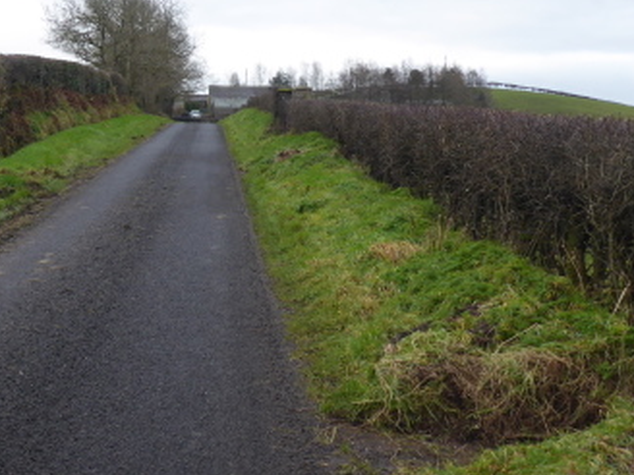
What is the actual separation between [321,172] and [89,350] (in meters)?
9.47

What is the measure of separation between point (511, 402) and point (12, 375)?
12.5ft

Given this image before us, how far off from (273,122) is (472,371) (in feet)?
100

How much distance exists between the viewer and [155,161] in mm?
22170

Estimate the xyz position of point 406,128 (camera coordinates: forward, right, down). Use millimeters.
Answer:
(12198, 1565, -1919)

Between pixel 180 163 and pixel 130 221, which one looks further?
pixel 180 163

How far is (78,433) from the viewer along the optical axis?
184 inches

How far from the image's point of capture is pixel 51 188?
14.8 metres

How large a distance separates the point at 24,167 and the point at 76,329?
10934 mm

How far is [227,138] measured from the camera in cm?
3698

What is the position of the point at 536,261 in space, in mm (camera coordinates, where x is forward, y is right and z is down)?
(7529, 2332, 249)

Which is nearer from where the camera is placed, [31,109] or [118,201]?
[118,201]

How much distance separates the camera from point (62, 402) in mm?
5105

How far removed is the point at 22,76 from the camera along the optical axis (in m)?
24.1

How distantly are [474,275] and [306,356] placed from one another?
1830mm

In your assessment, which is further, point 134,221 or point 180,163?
point 180,163

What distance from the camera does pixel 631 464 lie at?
373 centimetres

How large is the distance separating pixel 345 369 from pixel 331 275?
253 cm

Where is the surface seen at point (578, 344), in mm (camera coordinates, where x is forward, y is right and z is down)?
(5147, 1891, 769)

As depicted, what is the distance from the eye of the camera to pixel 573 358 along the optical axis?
507 cm

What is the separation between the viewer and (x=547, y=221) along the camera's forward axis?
705 centimetres

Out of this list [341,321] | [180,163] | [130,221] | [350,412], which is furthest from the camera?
[180,163]

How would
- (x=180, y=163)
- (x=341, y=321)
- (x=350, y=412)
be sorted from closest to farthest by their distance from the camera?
(x=350, y=412), (x=341, y=321), (x=180, y=163)
